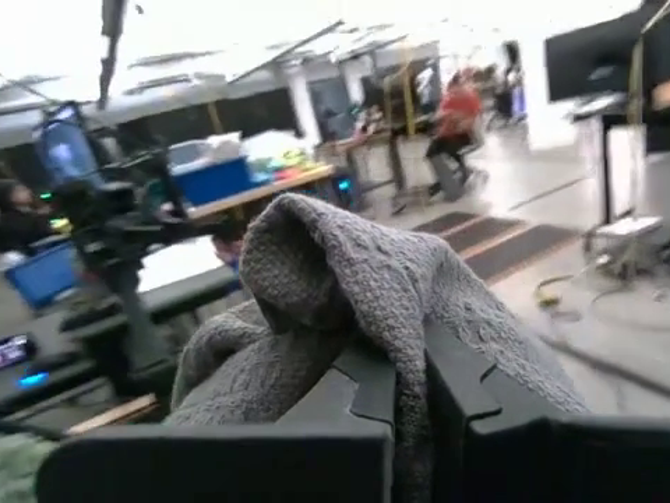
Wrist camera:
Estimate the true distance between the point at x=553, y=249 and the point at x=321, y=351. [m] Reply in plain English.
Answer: My estimate is 3.83 m.
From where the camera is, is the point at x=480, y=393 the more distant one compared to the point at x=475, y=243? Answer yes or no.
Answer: no
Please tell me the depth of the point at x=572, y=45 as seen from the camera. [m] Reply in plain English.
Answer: Roughly 2.89 m.
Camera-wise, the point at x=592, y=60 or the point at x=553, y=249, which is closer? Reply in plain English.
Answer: I'd say the point at x=592, y=60.
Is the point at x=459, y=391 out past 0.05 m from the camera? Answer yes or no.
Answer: yes
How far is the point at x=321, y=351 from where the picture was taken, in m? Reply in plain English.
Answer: About 0.11 m.
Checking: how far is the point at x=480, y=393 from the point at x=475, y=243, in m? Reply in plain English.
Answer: 4.14 m or so.
